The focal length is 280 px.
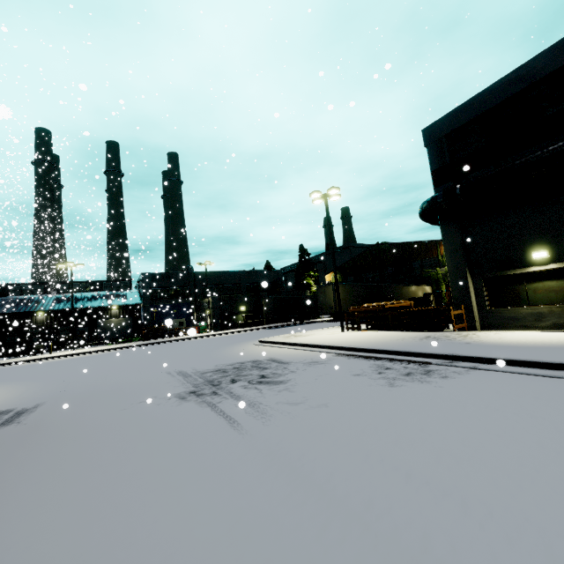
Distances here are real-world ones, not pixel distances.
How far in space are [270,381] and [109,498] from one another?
5580mm

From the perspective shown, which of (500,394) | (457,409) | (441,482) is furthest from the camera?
(500,394)

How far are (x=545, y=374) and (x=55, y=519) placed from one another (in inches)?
363

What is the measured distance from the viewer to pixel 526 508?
272 centimetres

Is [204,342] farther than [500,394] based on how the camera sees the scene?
Yes

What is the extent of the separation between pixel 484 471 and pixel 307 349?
11229 millimetres

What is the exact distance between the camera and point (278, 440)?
15.4ft

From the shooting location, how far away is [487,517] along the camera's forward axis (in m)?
2.63

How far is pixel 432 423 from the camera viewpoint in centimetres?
471

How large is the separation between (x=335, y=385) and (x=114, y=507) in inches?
214

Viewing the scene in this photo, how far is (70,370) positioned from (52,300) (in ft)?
107

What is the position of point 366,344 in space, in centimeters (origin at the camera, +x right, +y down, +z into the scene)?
(379, 280, 1269)

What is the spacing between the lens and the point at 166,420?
246 inches

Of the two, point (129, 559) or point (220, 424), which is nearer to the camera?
point (129, 559)

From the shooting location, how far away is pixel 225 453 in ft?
14.6

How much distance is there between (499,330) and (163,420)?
46.6 feet

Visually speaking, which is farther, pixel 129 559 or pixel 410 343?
pixel 410 343

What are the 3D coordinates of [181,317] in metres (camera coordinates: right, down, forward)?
(-16.03, 5.72, 45.19)

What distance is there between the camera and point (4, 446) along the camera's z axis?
5.82 meters

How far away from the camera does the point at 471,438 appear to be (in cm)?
409

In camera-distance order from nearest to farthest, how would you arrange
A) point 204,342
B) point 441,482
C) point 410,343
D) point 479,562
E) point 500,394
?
point 479,562 < point 441,482 < point 500,394 < point 410,343 < point 204,342

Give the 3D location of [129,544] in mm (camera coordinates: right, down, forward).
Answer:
(-1519, 2604, 2801)

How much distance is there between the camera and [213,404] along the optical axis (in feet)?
23.4
